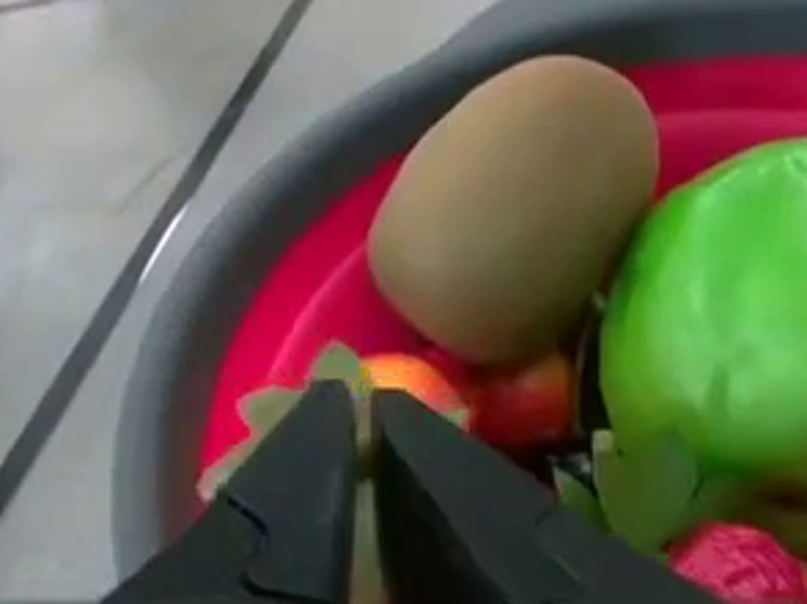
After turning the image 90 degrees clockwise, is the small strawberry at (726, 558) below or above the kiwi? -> below
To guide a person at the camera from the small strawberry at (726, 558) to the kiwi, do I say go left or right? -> left
